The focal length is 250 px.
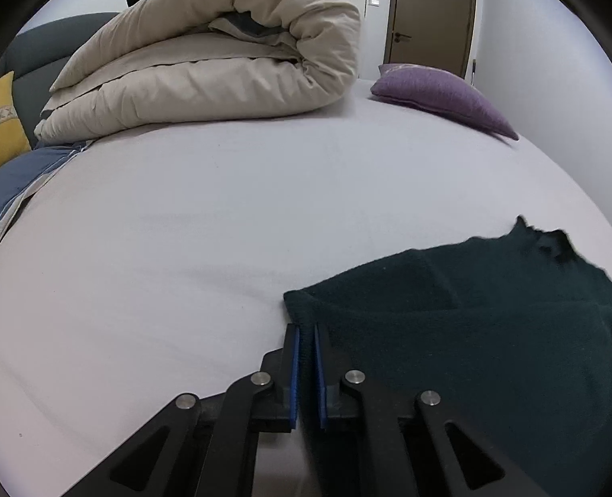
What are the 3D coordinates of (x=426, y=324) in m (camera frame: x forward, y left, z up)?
(0.114, -0.064, -0.039)

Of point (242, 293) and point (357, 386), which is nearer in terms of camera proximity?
point (357, 386)

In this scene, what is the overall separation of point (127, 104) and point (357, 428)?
0.546 m

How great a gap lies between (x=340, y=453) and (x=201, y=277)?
0.393ft

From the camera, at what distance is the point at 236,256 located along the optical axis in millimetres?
148

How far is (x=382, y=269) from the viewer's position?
139 millimetres

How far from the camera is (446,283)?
5.17 inches

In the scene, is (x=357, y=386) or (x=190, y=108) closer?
(x=357, y=386)

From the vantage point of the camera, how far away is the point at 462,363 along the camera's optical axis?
98 millimetres

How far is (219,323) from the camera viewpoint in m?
0.117

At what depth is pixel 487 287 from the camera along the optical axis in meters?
0.130

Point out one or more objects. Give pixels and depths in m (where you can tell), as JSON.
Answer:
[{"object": "brown door", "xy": [431, 29]}, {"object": "pale bed sheet", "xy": [182, 250], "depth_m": 0.150}, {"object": "dark green knit sweater", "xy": [464, 309], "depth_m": 0.119}, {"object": "purple cushion", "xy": [440, 93], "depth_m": 0.438}, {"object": "rolled beige duvet", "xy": [207, 69], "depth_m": 0.299}]

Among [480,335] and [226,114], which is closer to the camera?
[480,335]

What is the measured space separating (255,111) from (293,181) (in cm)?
20.8

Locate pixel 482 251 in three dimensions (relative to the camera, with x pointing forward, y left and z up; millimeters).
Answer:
(153, -135, 0)

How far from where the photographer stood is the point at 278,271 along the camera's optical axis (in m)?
0.142

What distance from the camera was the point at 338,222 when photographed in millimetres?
175

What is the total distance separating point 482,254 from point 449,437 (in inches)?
5.79
